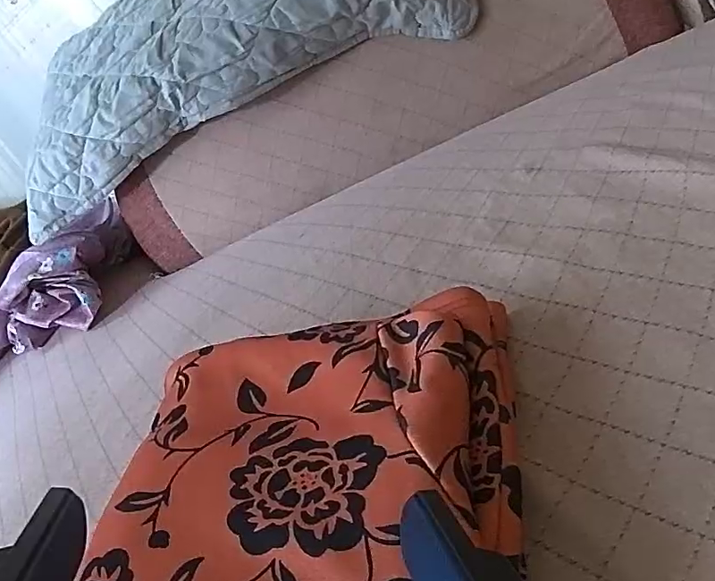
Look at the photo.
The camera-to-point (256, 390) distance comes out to 0.298 m.
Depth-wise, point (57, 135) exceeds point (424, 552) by 0.512 m.
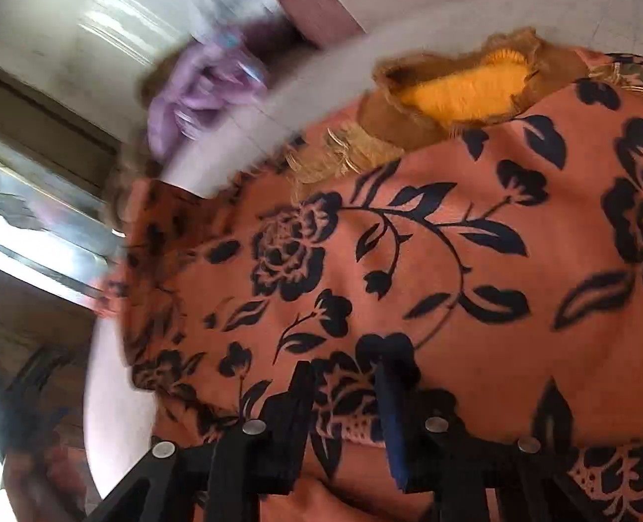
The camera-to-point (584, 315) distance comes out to 0.076 m.
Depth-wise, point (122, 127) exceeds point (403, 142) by 0.690 m.
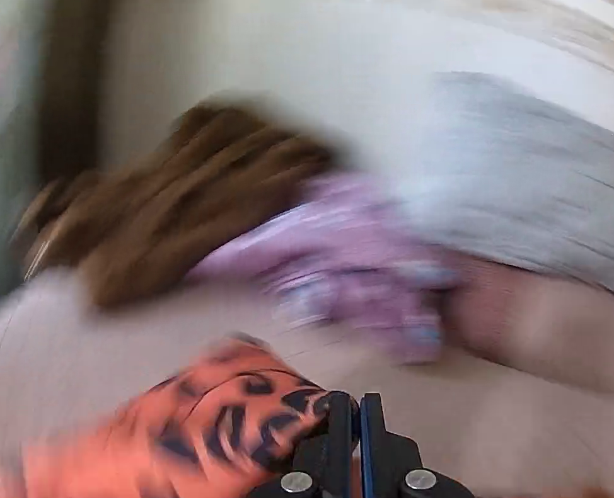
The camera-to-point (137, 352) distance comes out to 0.332 m.
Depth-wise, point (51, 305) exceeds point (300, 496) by 0.299 m.
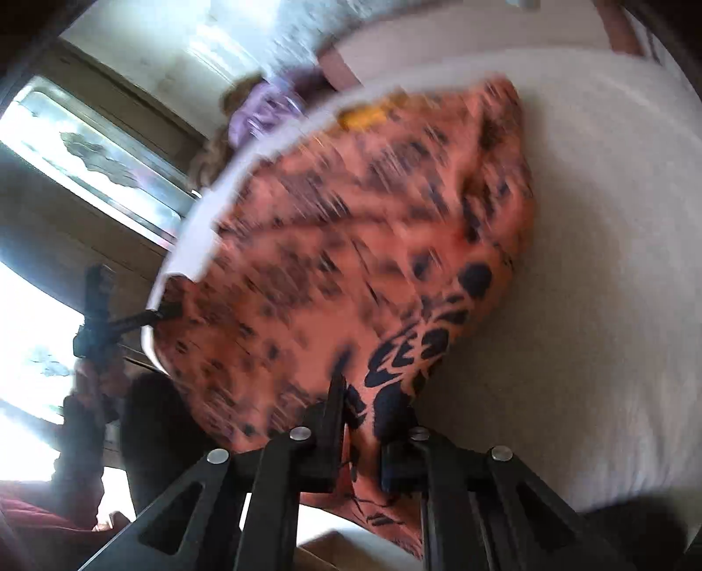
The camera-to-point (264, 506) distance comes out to 0.048 m.
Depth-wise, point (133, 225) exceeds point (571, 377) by 0.700 m.
